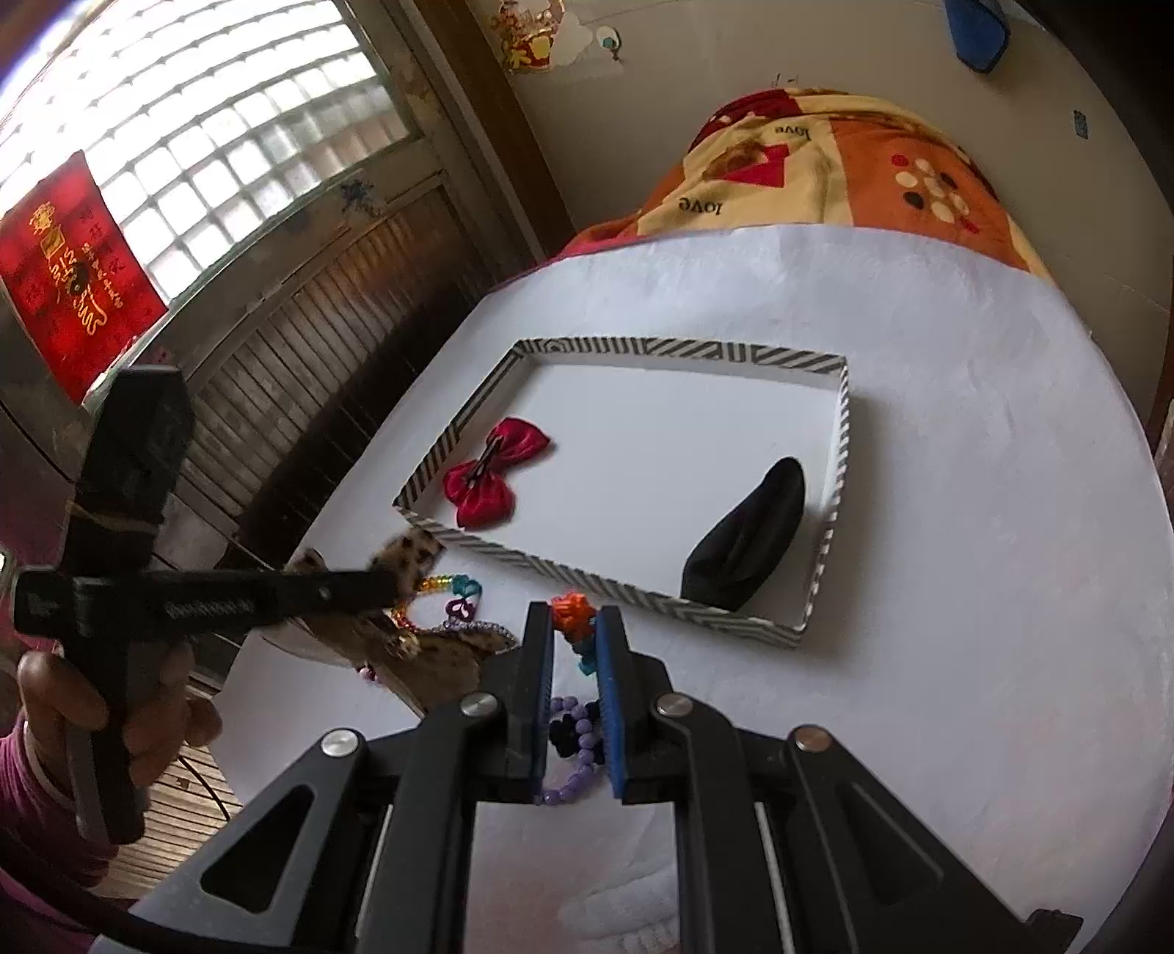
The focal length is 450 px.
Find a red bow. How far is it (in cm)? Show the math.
Pixel: (475, 485)
Edge pixels: (456, 514), (543, 433)
Size in the image = sqrt((543 - 456)**2 + (514 - 433)**2) = 119 px
True size ~ 10.2 cm
Depth = focal length * true size / size in the image = 450 * 10.2 / 119 = 38.6 cm
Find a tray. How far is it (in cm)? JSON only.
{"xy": [662, 432], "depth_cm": 35.6}
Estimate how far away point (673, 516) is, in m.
0.306
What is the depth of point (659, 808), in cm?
19.9
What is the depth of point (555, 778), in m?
0.227
